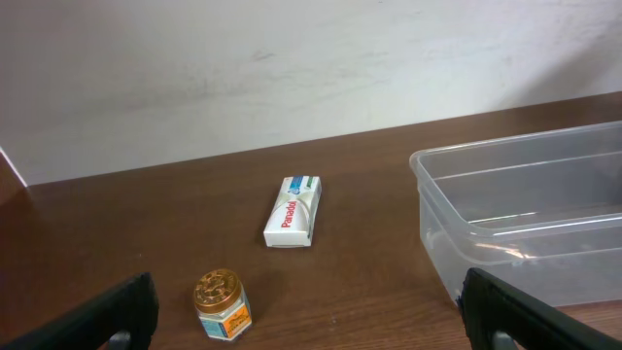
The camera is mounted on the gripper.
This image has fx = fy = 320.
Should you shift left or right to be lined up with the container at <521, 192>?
right

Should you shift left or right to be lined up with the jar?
left

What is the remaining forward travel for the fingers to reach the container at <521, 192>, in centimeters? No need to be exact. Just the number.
23

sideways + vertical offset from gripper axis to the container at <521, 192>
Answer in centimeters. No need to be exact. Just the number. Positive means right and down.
[23, 9]

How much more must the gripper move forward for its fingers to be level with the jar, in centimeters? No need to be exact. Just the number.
11

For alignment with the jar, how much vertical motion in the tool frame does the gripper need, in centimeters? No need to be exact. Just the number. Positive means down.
13

